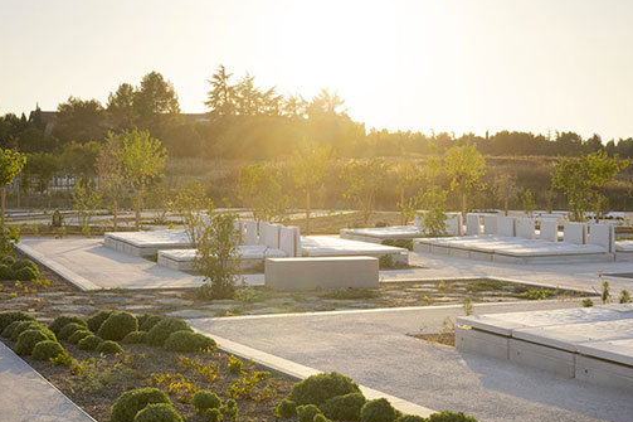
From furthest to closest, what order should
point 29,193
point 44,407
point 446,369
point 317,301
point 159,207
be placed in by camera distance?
1. point 29,193
2. point 159,207
3. point 317,301
4. point 446,369
5. point 44,407

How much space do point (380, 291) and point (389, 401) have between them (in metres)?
6.10

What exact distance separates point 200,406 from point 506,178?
111 ft

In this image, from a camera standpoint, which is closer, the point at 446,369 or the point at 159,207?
the point at 446,369

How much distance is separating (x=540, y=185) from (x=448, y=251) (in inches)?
1092

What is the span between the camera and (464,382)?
5.93 m

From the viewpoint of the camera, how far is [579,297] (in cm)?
1059

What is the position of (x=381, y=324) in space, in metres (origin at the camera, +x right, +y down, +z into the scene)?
(0.67, 1.17, 8.45)

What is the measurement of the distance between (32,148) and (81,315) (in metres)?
52.9

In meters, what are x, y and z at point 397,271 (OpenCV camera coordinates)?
(1.37, 1.03, 14.02)

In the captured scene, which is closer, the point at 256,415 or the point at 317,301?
the point at 256,415

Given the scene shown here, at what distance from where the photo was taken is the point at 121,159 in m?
23.9

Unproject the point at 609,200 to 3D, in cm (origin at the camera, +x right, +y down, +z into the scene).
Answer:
(1375, -47, 3873)

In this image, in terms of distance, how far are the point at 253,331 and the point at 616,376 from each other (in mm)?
3497

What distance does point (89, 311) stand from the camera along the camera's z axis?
9240 mm

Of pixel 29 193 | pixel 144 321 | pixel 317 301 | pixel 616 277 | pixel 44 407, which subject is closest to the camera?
pixel 44 407

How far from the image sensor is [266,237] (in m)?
15.9

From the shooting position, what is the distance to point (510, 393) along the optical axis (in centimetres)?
562

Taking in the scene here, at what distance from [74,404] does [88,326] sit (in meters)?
2.67

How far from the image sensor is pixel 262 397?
5373mm

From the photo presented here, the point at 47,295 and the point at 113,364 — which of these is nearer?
the point at 113,364

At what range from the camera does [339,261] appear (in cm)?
1156

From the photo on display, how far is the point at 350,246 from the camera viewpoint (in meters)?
16.0
